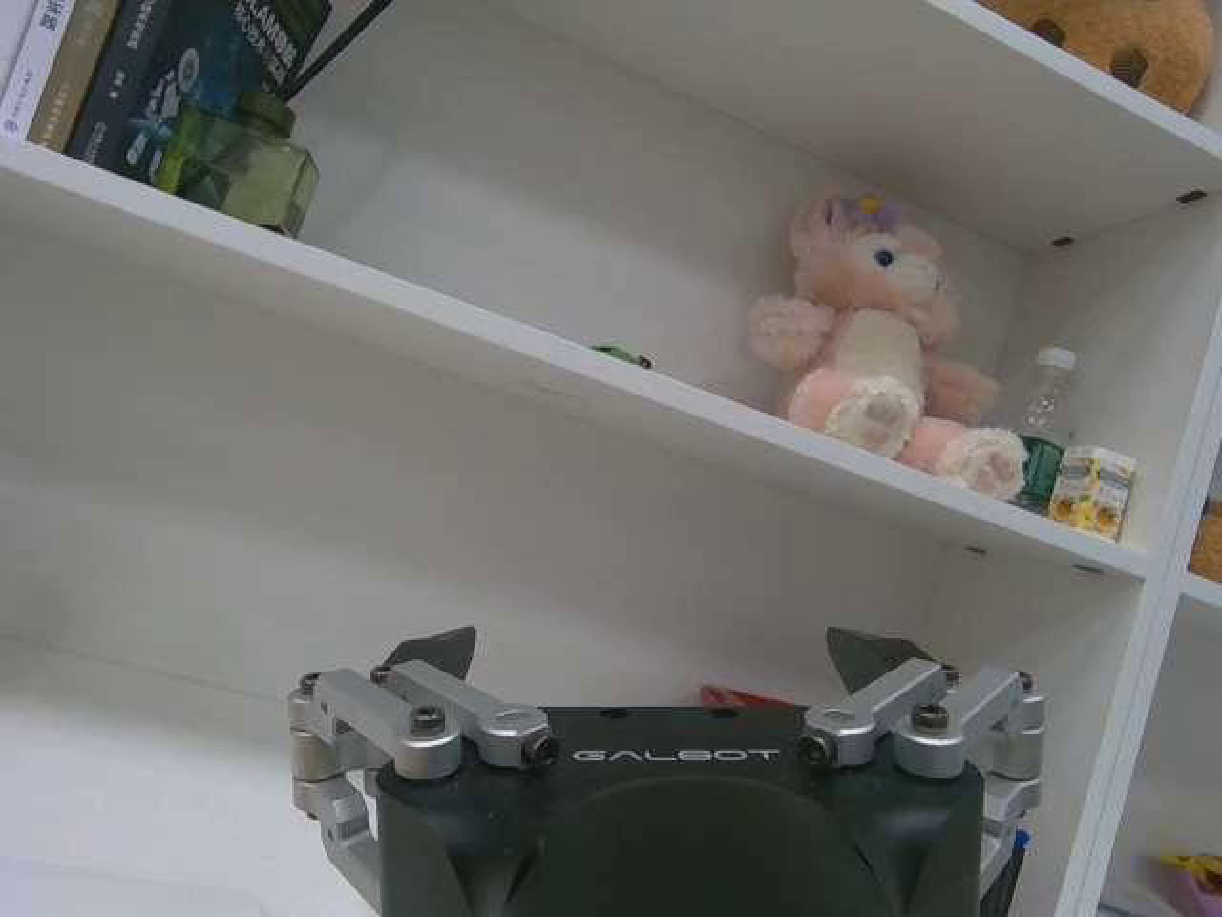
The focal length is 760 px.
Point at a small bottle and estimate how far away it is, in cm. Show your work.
Position in the image: (1041, 430)
Endpoints: (1021, 423), (1068, 434)
Span in the image = √((1068 - 1021)² + (434 - 423)²) = 48 px
Real span ≈ 4.7 cm
Depth = focal length · real span / span in the image = 760 · 4.7 / 48 = 74.4 cm
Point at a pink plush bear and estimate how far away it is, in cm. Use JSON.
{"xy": [860, 335], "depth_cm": 65.9}
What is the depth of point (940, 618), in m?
0.803
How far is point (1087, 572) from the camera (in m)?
0.651
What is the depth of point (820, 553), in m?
0.792
